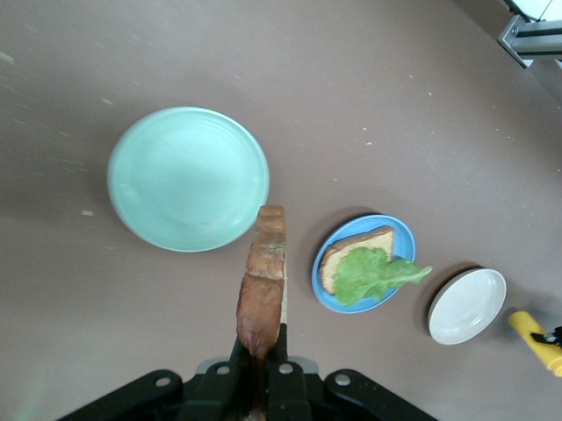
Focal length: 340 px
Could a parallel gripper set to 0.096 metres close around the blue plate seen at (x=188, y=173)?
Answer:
no
